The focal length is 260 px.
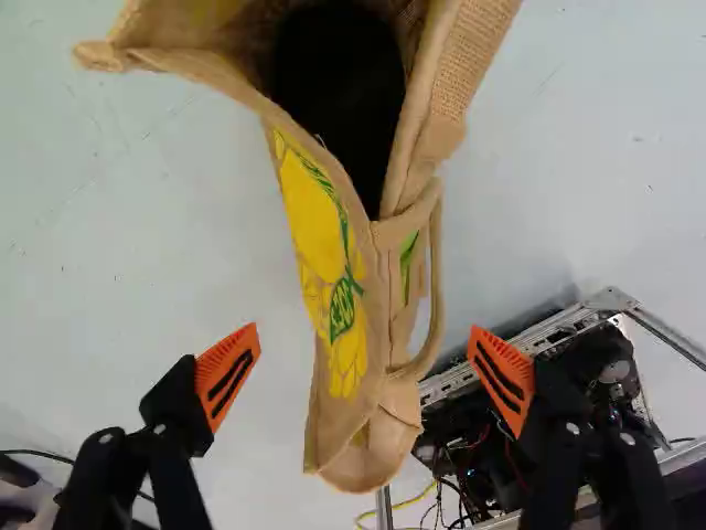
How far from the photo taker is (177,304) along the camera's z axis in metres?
0.484

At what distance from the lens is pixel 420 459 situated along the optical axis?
0.549m

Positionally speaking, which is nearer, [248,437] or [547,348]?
[547,348]

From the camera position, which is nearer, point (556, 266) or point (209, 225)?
point (209, 225)

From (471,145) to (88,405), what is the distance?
99.7 cm

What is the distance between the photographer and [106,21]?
281 mm

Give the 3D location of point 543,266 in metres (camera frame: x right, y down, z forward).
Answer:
(0.343, -0.017, 0.498)

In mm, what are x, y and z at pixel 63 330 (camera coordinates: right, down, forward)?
(-595, 110, 505)

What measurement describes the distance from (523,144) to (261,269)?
17.95 inches

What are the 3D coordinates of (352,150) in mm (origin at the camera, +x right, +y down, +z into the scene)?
(-14, -169, 358)

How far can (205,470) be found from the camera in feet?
2.555

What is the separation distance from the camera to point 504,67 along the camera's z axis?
13.49 inches

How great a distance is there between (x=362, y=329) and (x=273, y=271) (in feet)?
0.874

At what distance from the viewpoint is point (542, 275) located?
19.99 inches

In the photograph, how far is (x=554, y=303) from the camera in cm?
54.0

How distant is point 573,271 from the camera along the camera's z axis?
1.661 feet

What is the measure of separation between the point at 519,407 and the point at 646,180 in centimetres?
55.8

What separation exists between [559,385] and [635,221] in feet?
1.854

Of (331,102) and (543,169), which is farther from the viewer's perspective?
(543,169)

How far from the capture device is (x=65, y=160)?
0.355 meters

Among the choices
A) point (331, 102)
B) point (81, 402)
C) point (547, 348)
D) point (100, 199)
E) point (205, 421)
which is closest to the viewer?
point (205, 421)

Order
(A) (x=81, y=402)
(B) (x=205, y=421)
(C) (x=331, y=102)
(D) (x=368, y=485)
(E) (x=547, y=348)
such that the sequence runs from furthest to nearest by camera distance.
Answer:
1. (A) (x=81, y=402)
2. (E) (x=547, y=348)
3. (C) (x=331, y=102)
4. (D) (x=368, y=485)
5. (B) (x=205, y=421)

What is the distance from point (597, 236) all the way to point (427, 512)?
3.429ft
